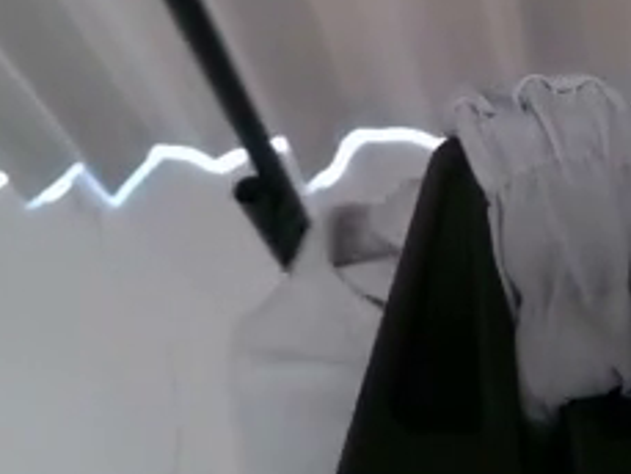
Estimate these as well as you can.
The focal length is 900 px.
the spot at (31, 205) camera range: 1.73 m.
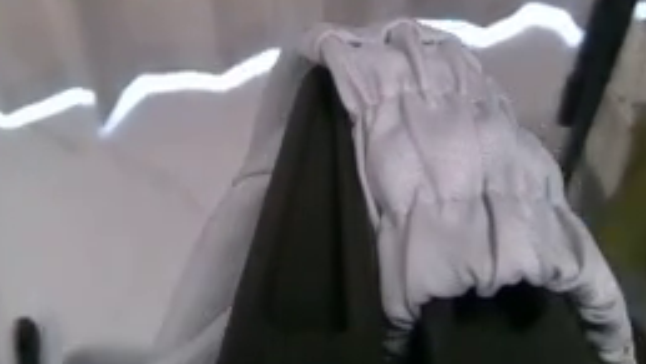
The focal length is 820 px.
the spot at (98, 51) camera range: 1.43 m.
